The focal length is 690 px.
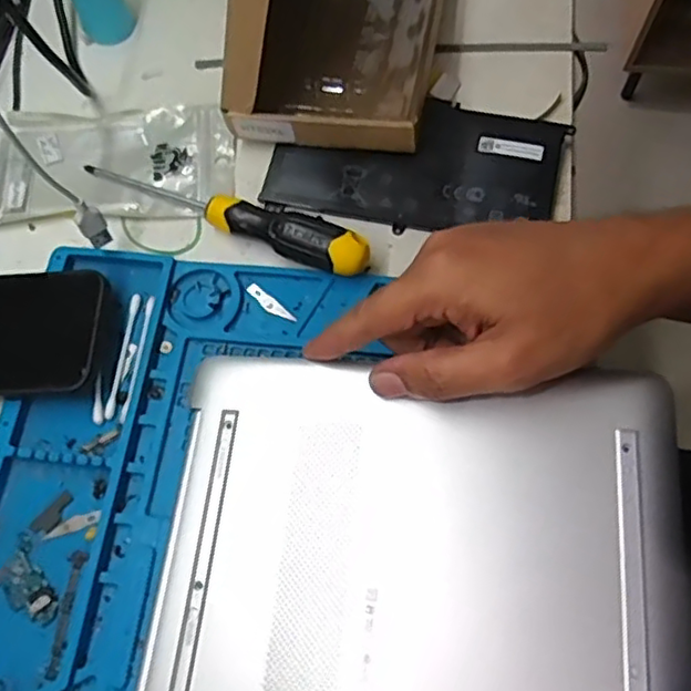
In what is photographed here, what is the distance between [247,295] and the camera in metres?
0.417

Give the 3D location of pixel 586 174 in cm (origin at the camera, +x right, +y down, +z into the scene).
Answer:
(55.0, -39.1, 154.6)

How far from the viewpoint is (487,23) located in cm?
48.3

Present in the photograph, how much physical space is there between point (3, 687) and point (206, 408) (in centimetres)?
16.2

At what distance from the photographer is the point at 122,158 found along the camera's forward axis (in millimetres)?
461

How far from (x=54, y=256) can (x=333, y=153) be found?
0.185 meters

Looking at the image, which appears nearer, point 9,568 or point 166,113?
point 9,568

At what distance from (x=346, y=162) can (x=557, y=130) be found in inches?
5.41

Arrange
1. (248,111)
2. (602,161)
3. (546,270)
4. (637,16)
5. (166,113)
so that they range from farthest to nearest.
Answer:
1. (602,161)
2. (637,16)
3. (166,113)
4. (248,111)
5. (546,270)

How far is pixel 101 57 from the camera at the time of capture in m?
0.499

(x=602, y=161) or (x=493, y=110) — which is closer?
(x=493, y=110)

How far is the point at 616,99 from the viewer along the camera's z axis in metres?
1.388

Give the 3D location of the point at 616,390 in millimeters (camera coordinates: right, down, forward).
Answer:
(126, 21, 317)

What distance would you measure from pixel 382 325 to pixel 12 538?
0.228m

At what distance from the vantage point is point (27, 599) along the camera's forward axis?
14.23 inches

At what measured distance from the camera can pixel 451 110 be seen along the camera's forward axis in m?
0.446

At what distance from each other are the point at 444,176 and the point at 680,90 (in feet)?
3.521

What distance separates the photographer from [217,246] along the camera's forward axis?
0.433 metres

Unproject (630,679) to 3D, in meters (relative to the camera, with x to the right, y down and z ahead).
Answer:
(0.114, 0.133, 0.278)

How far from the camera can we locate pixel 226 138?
456 mm

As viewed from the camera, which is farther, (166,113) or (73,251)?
(166,113)

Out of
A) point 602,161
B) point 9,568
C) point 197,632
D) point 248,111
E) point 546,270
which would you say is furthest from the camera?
point 602,161

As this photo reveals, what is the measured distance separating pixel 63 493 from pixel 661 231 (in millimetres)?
333
